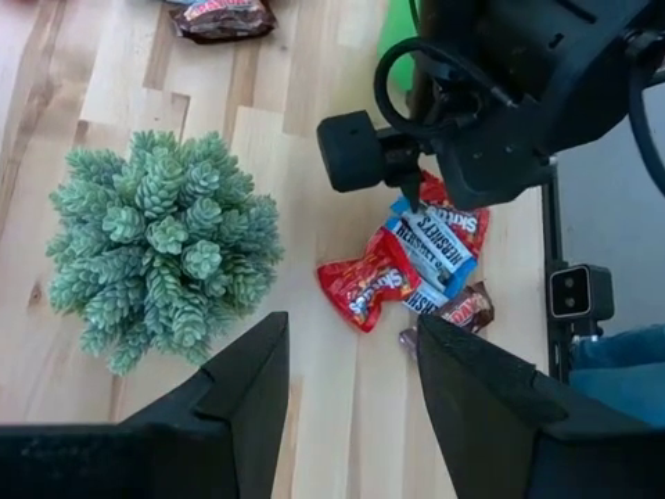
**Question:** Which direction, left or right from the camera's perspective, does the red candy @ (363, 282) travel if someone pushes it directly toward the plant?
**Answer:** left

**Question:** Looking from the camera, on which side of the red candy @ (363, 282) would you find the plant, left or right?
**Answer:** left

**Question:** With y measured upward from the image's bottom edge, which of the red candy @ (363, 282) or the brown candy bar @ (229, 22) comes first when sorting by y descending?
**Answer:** the brown candy bar

